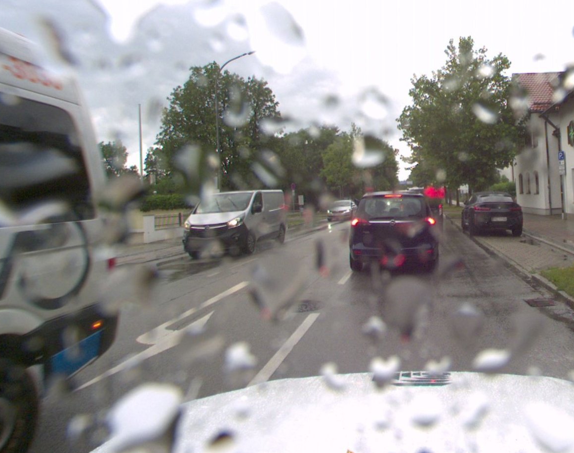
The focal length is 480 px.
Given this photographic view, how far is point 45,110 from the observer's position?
11.5 feet

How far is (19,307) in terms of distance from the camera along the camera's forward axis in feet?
10.3

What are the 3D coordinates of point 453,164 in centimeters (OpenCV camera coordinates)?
(1105, -399, 2981)

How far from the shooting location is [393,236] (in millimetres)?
8863

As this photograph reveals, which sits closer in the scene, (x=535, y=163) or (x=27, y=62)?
(x=27, y=62)

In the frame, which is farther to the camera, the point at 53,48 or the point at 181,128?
the point at 181,128

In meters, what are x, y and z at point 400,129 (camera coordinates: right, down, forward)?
(7.48, -6.22, 29.84)

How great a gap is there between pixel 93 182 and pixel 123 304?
37.6 inches

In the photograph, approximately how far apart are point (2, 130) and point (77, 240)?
0.78 meters

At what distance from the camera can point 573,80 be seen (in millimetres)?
8262

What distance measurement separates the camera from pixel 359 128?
56018 millimetres

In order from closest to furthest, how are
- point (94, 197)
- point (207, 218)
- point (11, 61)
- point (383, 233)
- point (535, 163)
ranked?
point (11, 61) → point (94, 197) → point (383, 233) → point (207, 218) → point (535, 163)

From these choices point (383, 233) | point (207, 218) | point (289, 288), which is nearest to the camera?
point (289, 288)

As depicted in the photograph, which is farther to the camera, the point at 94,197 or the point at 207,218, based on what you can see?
the point at 207,218

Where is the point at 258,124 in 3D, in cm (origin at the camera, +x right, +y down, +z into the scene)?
(-163, -733, 3561)

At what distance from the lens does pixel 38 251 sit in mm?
3283

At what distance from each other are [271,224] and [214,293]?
8421 millimetres

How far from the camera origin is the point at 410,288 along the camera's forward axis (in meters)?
7.96

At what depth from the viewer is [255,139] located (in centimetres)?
3456

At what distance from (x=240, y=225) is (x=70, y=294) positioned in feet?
37.7

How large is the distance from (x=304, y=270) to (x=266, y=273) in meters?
0.74

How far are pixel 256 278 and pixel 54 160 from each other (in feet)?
21.3

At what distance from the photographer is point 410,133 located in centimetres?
3404
